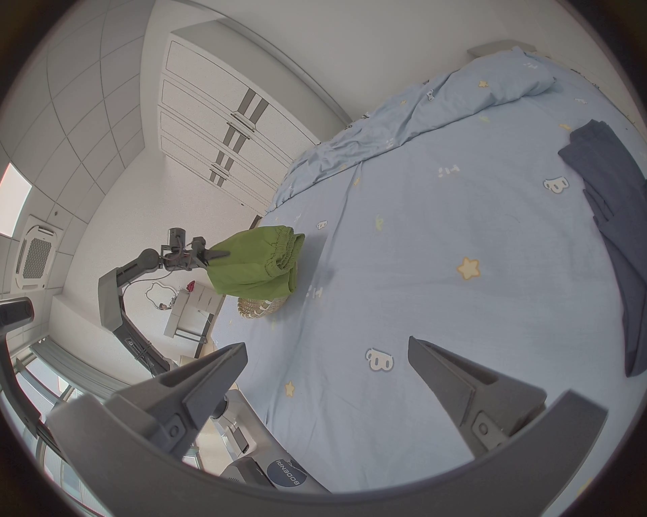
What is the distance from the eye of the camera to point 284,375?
0.37 meters

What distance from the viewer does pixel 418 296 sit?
0.26m

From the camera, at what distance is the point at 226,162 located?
1.57 meters

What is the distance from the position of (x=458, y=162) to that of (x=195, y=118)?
195.7 cm

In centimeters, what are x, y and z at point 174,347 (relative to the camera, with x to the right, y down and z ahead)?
(-265.9, 158.0, 231.9)

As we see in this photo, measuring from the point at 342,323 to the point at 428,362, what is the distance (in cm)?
28.2

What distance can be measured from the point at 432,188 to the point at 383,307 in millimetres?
276

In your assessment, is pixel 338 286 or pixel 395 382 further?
pixel 338 286

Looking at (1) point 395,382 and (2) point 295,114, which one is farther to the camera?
(2) point 295,114

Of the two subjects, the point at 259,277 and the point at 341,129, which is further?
the point at 341,129

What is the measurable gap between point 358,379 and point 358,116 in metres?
1.83

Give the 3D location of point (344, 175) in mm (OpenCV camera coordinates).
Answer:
(87, -332, 649)

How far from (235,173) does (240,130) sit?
61.8cm

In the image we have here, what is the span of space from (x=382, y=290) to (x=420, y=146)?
1.436ft

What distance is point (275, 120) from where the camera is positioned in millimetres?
1048

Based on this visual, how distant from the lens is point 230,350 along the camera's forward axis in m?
0.07

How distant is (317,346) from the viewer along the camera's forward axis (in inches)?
13.87

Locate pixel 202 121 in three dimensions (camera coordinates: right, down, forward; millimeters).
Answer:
(-1074, -1237, 1102)

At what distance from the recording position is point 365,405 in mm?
222

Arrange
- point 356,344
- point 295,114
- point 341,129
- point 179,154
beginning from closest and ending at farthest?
point 356,344
point 295,114
point 341,129
point 179,154

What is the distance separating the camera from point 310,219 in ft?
2.19

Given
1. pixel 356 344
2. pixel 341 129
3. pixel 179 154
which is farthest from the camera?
pixel 179 154

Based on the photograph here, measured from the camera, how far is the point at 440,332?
207 millimetres
